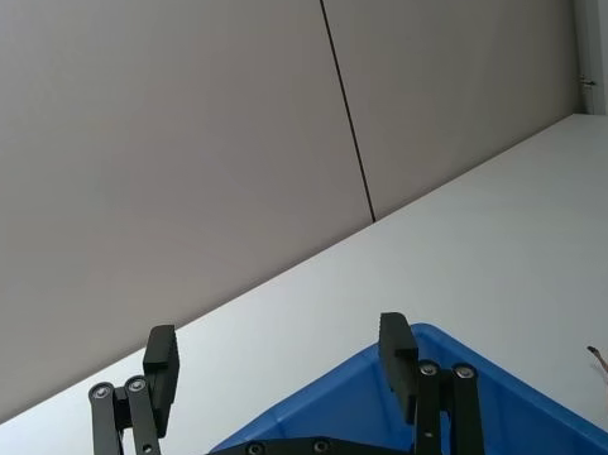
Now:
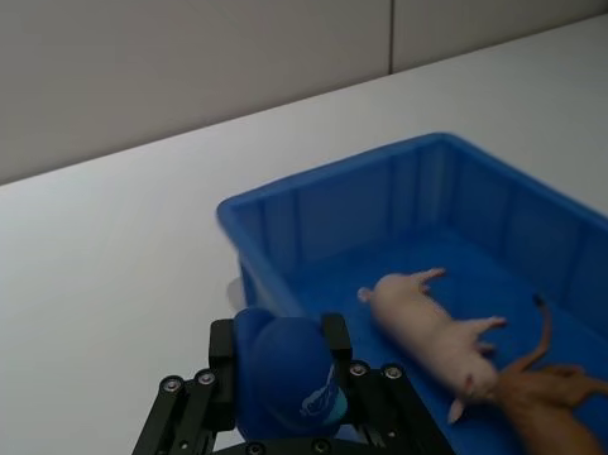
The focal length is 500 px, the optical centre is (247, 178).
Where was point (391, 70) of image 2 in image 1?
[374, 217]
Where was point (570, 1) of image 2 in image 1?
[532, 112]
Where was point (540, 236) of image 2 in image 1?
[535, 437]
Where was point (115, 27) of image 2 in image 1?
[102, 246]
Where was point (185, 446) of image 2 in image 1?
on the gripper
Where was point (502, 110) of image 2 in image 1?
[484, 256]
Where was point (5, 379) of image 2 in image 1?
out of view
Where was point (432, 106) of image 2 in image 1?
[417, 263]
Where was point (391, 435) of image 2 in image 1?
on the gripper
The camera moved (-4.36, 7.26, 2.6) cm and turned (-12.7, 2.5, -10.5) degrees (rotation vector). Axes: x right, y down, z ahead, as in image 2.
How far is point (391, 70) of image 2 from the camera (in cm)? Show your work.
Match in image 1: (374, 217)
Lens distortion: small
Without the rotation = (374, 217) rotated by (12.7, -2.5, 10.5) degrees = (352, 127)
Shift in y = 127 - 70 = 57 px
Pixels from centre = 127 - 178 = -51 px
Depth = (focal length * move down - pixels from centre * move ahead) / shift = (500 * 7.26 - (-51) * 2.6) / 57 = (3630 - (-132.6)) / 57 = 3762.6 / 57 = 66.0 cm
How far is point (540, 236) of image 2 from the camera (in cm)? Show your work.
Match in image 1: (535, 437)
Lens distortion: small
Without the rotation = (535, 437) rotated by (12.7, -2.5, 10.5) degrees = (446, 345)
Shift in y = 345 - 236 = 109 px
Pixels from centre = 345 - 178 = 167 px
Depth = (focal length * move down - pixels from centre * move ahead) / shift = (500 * 7.26 - 167 * 2.6) / 109 = (3630 - 434.2) / 109 = 3195.8 / 109 = 29.3 cm
